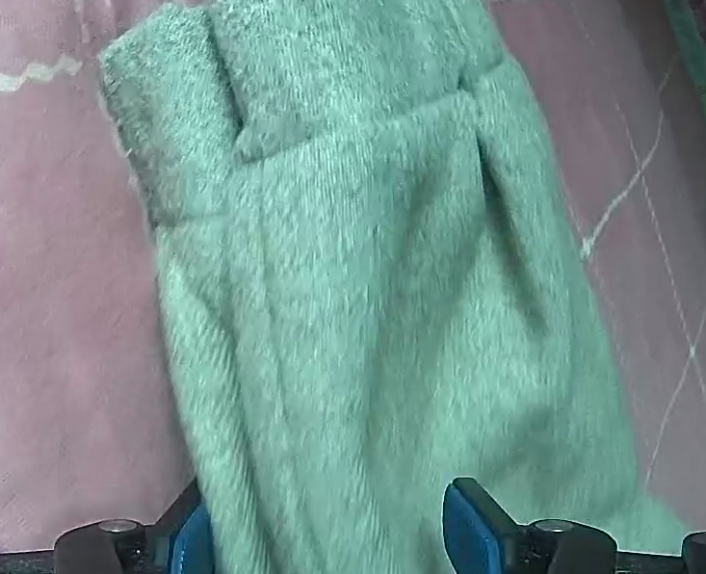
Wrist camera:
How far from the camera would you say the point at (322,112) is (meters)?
About 0.139 m
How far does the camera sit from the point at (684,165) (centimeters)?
About 64.0 cm
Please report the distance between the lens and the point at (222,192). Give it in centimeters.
About 13.4 cm
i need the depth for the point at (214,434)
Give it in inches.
About 5.0 in
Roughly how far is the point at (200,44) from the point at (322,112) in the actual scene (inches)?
About 1.2 in
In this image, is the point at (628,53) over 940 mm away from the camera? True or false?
False
